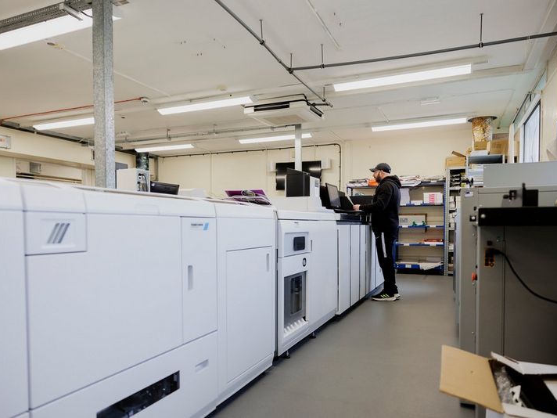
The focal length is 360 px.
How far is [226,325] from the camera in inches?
70.4

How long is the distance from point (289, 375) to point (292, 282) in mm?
642

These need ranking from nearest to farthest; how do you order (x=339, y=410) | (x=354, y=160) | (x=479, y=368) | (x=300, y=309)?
(x=479, y=368) < (x=339, y=410) < (x=300, y=309) < (x=354, y=160)

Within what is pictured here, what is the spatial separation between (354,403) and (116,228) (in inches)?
59.3

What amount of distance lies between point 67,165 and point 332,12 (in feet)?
24.5

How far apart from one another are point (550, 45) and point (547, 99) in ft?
1.81

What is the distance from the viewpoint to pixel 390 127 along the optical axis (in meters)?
6.83

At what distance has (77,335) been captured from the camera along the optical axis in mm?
1056

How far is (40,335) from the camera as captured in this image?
0.95 meters

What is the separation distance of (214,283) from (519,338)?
4.33 ft

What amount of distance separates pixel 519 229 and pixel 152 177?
959 centimetres

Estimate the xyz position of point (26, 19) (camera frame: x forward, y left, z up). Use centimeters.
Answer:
(311, 224, 167)

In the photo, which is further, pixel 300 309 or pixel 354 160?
pixel 354 160

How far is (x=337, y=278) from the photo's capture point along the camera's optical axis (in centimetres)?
340

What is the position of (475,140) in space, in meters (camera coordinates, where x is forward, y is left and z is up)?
(6.12, -3.34, 1.16)

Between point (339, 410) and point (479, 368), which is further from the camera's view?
point (339, 410)

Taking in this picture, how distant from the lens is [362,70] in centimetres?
462

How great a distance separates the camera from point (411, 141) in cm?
761

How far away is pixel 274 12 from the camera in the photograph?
129 inches

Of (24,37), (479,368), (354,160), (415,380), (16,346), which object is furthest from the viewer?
(354,160)

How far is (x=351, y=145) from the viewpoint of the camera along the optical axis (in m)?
8.16

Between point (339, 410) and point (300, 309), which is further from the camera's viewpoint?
point (300, 309)

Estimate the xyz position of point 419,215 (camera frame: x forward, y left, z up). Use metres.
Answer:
(7.06, -2.77, -0.13)
